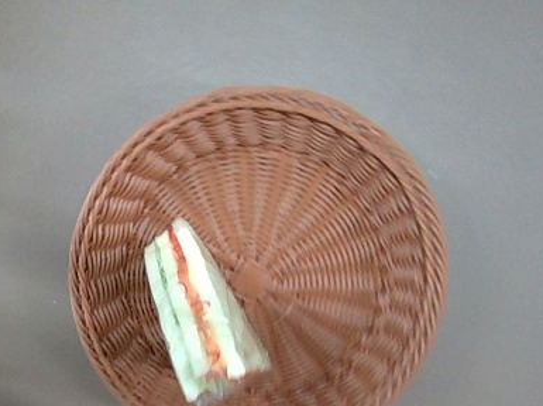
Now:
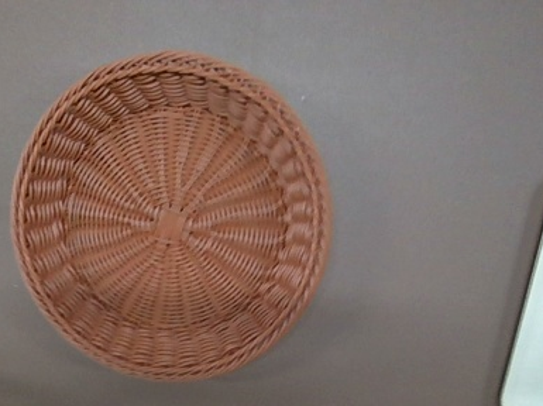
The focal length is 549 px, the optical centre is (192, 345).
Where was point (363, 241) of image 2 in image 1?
[455, 345]
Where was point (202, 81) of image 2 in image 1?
[335, 133]
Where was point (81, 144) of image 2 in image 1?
[172, 166]
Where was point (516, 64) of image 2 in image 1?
out of view
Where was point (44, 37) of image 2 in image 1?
[159, 33]
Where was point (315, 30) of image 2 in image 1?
[469, 103]
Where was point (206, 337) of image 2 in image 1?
out of view
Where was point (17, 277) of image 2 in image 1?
[59, 293]
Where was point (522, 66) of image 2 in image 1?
out of view
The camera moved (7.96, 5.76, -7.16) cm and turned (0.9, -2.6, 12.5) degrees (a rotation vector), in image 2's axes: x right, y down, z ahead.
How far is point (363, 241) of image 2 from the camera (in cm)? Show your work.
Match in image 1: (455, 345)
Lens distortion: small
Corrected for the turn = (455, 345) rotated by (-0.9, 2.6, -12.5) degrees = (480, 293)
Parallax in x = 480 - 363 = 117 px
Pixels from centre = 480 - 192 = 288 px
Depth = (focal length * move right - pixels from centre * move ahead) / parallax = (549 * 7.96 - 288 * (-7.16)) / 117 = (4370.04 - (-2062.08)) / 117 = 6432.12 / 117 = 55.0 cm
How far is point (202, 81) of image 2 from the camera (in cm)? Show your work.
Match in image 1: (335, 133)
Lens distortion: small
Corrected for the turn = (335, 133) rotated by (-0.9, 2.6, -12.5) degrees = (312, 112)
Parallax in x = 312 - 202 = 110 px
Pixels from centre = 312 - 192 = 120 px
Depth = (focal length * move right - pixels from centre * move ahead) / parallax = (549 * 7.96 - 120 * (-7.16)) / 110 = (4370.04 - (-859.2)) / 110 = 5229.24 / 110 = 47.5 cm
